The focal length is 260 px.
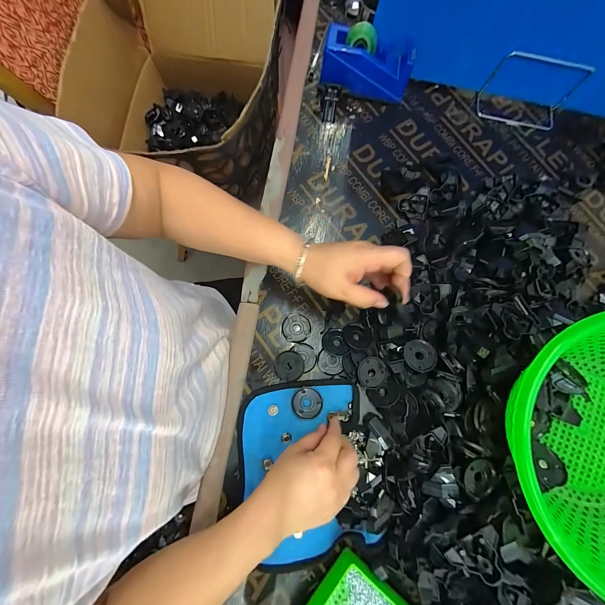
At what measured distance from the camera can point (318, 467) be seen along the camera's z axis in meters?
0.279

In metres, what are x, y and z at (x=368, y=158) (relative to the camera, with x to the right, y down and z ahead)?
(0.112, -0.244, 0.450)

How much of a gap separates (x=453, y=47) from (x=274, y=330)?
56.6 cm

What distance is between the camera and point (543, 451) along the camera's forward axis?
0.302 metres

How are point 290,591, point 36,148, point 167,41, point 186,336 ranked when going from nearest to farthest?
point 36,148 < point 186,336 < point 290,591 < point 167,41

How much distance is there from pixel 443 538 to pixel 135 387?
358 mm

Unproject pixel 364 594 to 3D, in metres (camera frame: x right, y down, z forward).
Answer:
(0.074, 0.348, 0.315)

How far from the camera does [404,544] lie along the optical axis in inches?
12.38

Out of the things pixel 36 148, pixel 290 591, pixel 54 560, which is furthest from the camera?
pixel 290 591

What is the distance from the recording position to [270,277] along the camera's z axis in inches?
16.04

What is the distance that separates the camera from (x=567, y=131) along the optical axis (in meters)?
0.472

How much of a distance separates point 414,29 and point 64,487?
700 millimetres

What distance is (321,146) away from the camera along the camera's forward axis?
0.451m

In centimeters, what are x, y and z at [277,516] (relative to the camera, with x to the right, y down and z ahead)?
(-2.5, 21.4, 26.4)

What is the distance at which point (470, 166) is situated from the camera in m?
0.453

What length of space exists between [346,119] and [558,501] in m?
0.604

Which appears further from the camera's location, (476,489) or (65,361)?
(476,489)

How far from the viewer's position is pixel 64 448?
0.570ft

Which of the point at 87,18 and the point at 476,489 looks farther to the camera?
the point at 87,18

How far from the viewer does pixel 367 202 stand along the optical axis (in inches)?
17.19

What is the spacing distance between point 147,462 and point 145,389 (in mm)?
60

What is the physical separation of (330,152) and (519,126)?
349mm

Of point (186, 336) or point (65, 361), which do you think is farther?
point (186, 336)
